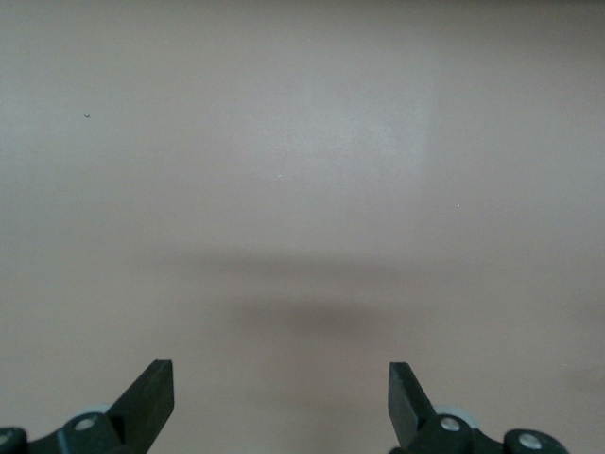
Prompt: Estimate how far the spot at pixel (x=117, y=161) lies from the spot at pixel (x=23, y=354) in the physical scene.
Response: Approximately 36.4 cm.

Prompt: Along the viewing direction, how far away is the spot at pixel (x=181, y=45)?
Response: Approximately 53.4 cm.

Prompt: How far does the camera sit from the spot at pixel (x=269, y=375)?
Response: Approximately 59.5 cm.

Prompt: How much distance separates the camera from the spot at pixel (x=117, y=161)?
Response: Approximately 56.0 cm.

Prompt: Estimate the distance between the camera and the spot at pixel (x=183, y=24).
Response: Approximately 53.0 cm.

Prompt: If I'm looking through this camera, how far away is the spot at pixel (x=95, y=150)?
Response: Approximately 55.9 cm.

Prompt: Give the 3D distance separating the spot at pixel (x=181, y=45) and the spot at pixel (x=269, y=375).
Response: Approximately 52.5 cm.

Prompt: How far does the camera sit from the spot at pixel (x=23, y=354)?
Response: Approximately 60.5 cm.

